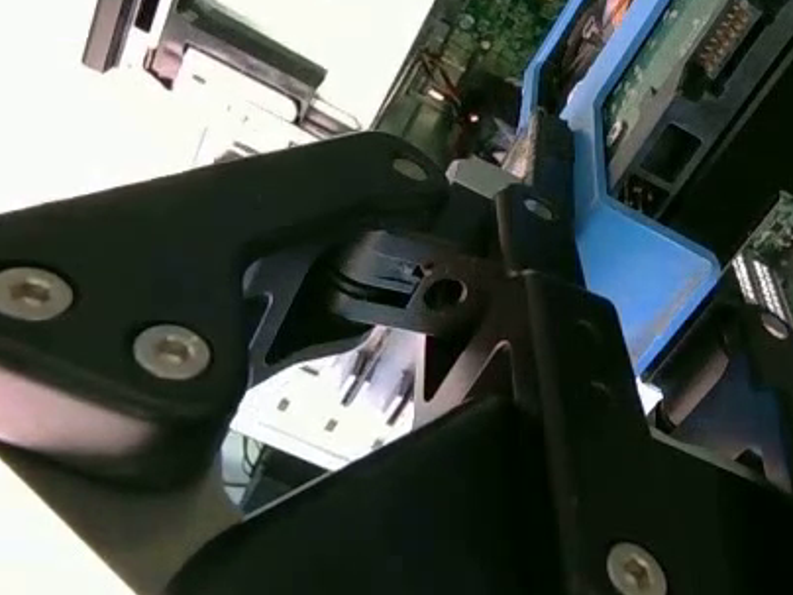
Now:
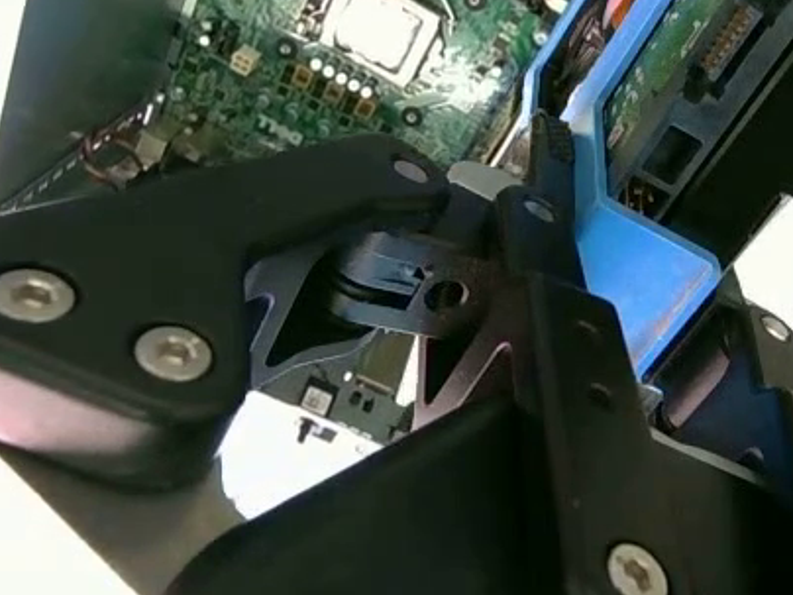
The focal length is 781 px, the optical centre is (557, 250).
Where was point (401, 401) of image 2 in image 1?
hidden
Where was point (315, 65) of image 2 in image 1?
out of view
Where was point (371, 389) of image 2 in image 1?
hidden
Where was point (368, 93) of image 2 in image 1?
hidden
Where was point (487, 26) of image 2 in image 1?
out of view
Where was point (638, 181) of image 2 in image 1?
moved
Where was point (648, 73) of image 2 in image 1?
moved
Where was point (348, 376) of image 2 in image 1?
hidden
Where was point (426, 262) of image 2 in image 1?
moved
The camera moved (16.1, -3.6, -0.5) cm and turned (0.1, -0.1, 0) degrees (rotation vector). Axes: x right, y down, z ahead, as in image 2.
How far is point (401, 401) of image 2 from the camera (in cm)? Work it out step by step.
Match in image 1: hidden, so can't triangulate
Depth ≈ 38.6 cm
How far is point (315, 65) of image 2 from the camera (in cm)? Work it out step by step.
Match in image 1: out of view, so can't triangulate
Depth ≈ 40.9 cm
